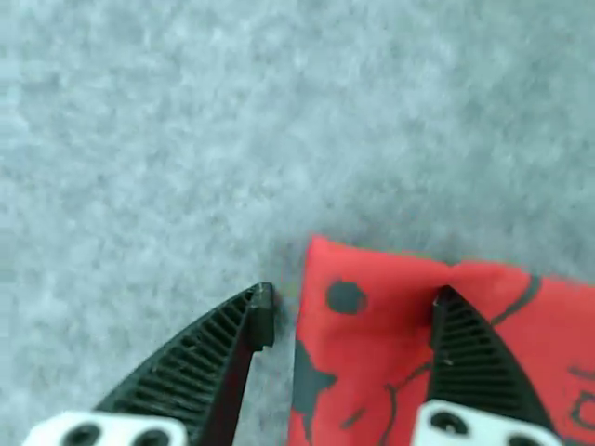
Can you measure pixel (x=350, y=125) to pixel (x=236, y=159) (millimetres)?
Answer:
Around 32 mm.
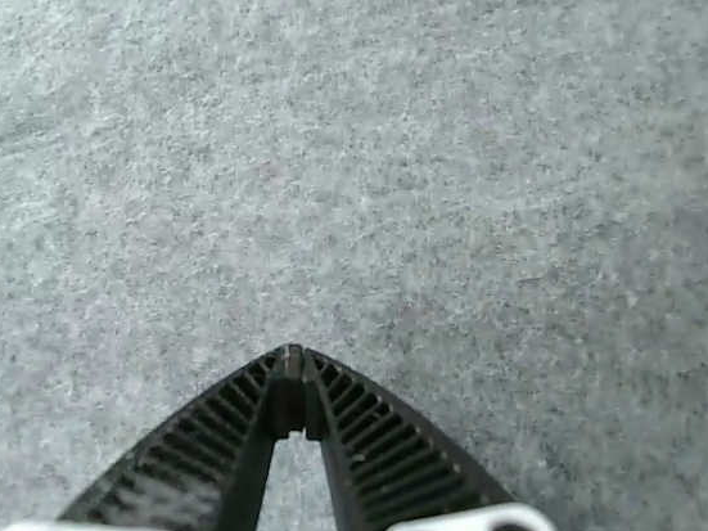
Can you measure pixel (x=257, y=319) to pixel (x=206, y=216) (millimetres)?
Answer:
Around 37 mm.
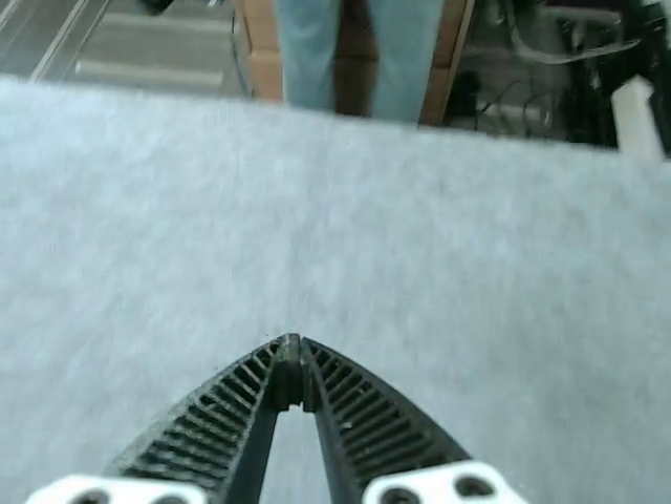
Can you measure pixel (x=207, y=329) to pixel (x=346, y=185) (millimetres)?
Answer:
Around 161 mm.
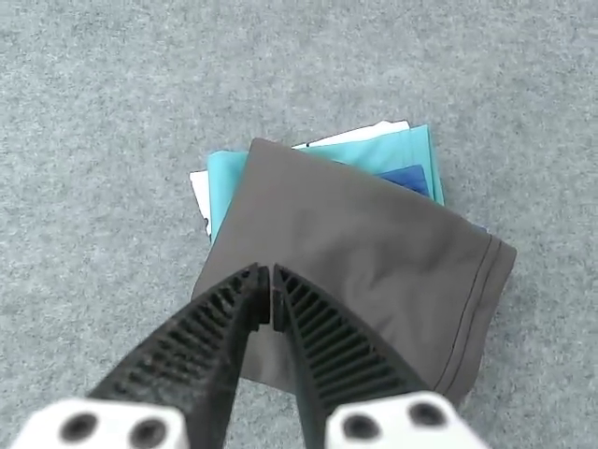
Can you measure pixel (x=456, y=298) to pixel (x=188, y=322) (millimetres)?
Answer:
Around 195 mm.
